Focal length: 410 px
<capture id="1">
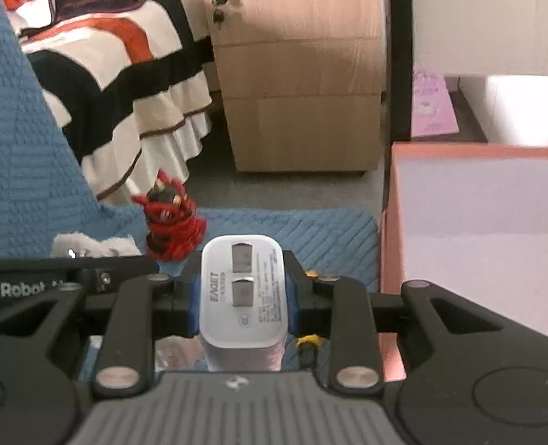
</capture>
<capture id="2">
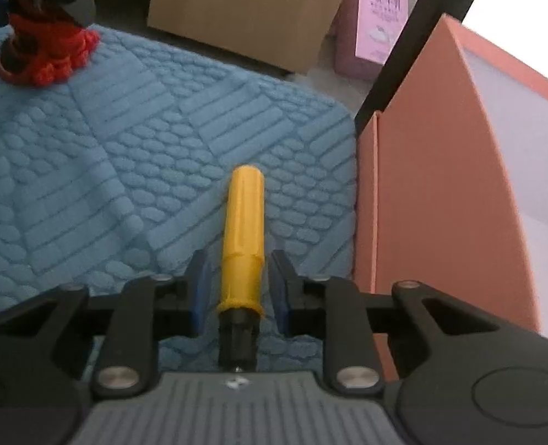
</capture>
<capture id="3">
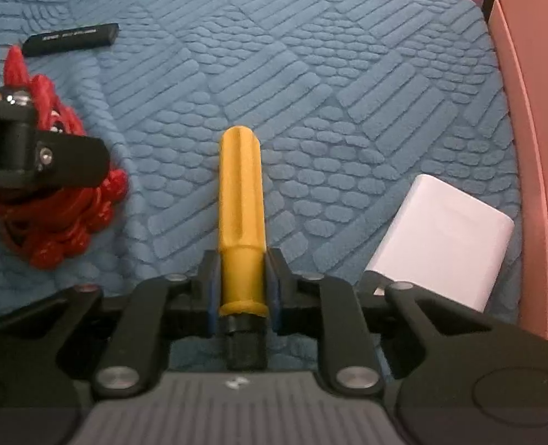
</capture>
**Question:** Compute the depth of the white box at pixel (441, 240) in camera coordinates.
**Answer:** Approximately 15.4 centimeters.

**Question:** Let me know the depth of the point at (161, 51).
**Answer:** 25.7 centimeters.

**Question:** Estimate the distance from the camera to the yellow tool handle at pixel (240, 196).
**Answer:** About 15.3 centimeters from the camera.

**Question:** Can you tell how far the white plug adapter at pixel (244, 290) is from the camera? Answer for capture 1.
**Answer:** I'd say 10.9 centimeters.

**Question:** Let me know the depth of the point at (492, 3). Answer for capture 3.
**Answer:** I'd say 27.3 centimeters.

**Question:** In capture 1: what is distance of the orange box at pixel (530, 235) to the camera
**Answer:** Its depth is about 40.5 centimeters.

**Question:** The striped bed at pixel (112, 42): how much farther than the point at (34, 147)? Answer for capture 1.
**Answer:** By about 23.2 centimeters.

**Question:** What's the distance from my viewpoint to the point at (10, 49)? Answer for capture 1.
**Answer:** It's 35.4 centimeters away.

